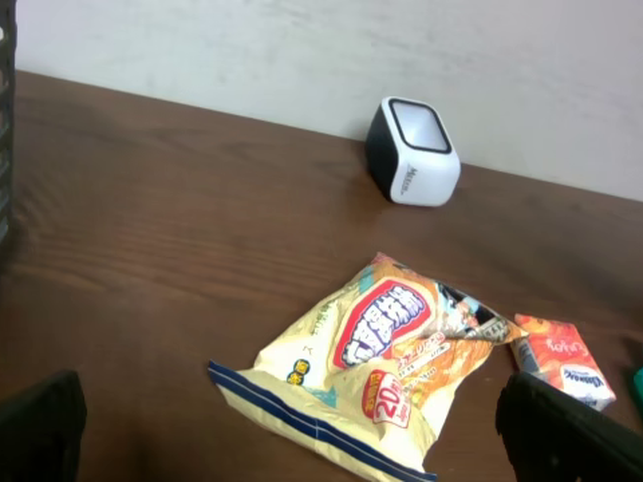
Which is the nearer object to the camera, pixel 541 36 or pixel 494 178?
pixel 541 36

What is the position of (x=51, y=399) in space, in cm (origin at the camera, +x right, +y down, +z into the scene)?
(-5.3, 3.1, 8.0)

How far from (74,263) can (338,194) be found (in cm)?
28.7

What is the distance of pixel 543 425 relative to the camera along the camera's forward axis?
0.268 feet

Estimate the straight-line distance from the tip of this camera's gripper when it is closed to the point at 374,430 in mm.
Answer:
135

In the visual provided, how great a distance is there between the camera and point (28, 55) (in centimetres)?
49.5

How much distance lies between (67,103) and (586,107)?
2.325 feet

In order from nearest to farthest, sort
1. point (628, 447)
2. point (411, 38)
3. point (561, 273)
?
point (628, 447), point (561, 273), point (411, 38)

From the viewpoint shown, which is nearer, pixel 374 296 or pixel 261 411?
pixel 261 411

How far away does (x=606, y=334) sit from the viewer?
0.446 m

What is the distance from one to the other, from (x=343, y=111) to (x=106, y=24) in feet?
1.037

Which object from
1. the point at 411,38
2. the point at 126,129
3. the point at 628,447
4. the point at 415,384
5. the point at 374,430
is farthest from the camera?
the point at 411,38

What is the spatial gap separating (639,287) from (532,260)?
0.147 m

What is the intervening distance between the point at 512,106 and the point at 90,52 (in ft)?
1.887

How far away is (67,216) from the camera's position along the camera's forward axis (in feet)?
1.110

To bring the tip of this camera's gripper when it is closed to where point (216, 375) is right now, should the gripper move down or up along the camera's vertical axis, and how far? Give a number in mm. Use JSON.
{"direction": "down", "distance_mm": 48}

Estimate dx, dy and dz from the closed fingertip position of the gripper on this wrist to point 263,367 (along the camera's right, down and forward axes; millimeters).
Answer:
(-30, 48, 184)

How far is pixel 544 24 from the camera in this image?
0.584m

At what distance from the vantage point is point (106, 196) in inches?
14.67

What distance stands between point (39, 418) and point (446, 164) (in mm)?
492

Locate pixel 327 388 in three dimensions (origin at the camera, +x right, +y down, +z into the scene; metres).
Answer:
(0.003, 0.092, 0.270)

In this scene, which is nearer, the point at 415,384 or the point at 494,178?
the point at 415,384

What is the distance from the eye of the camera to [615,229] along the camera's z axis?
67.1cm

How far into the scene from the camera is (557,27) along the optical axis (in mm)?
590

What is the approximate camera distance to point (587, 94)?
0.656 meters

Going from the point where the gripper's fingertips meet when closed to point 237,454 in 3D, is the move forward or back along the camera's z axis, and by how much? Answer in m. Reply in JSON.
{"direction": "forward", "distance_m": 0.143}

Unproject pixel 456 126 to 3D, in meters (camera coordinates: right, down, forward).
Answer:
(0.195, -0.168, 0.653)
